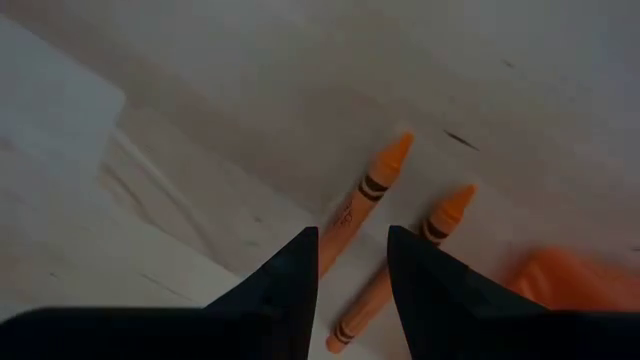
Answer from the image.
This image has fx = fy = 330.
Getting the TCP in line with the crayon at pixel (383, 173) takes 10 mm to the right and 20 mm up.
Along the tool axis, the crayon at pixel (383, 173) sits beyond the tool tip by 6 mm.
